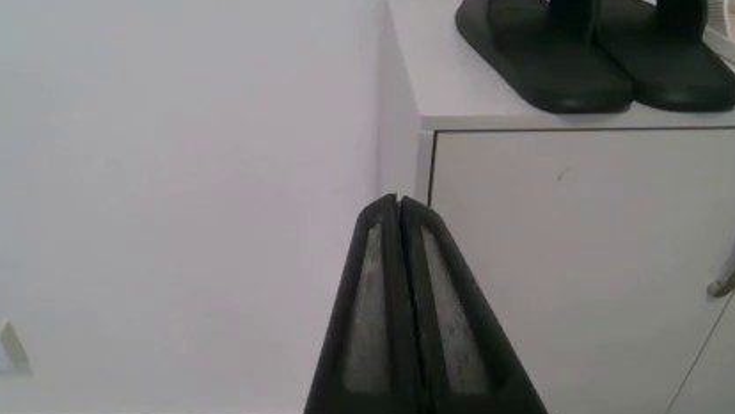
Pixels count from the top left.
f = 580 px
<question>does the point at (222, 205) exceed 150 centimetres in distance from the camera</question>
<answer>no</answer>
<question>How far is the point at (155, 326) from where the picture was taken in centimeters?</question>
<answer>Estimated at 73.5 centimetres.</answer>
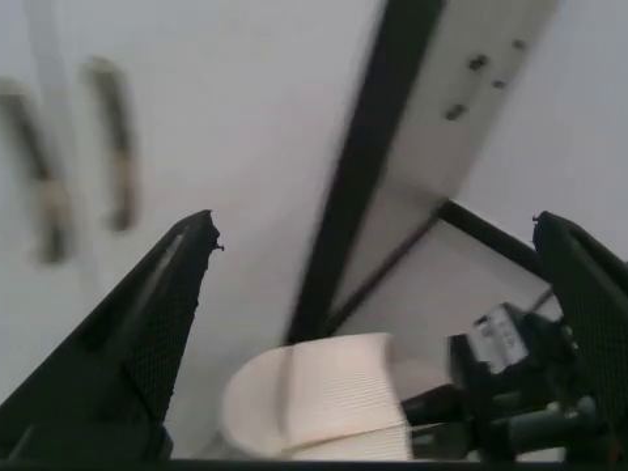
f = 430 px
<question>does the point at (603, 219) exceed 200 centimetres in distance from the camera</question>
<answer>no</answer>
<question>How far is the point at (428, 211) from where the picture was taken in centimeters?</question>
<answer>Estimated at 107.4 centimetres.</answer>
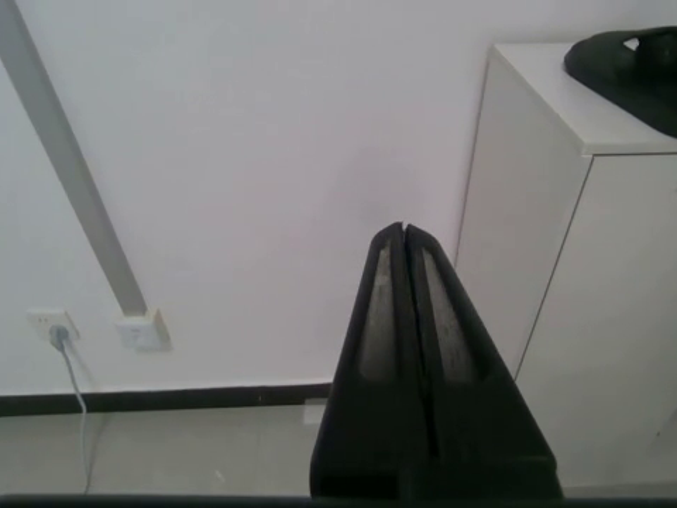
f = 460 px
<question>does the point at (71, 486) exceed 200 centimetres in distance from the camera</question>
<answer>no</answer>
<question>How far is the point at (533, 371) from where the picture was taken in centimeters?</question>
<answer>Estimated at 45.6 centimetres.</answer>
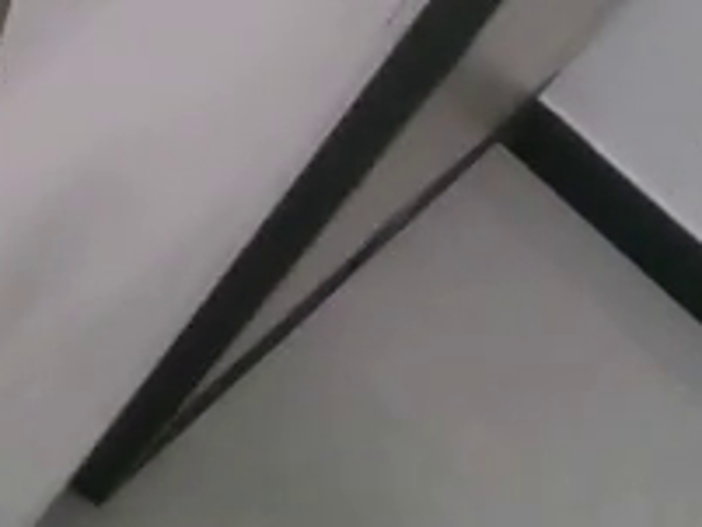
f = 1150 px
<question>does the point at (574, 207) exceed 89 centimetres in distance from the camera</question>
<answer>yes</answer>
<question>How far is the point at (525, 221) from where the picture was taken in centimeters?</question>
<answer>Estimated at 122.7 centimetres.</answer>
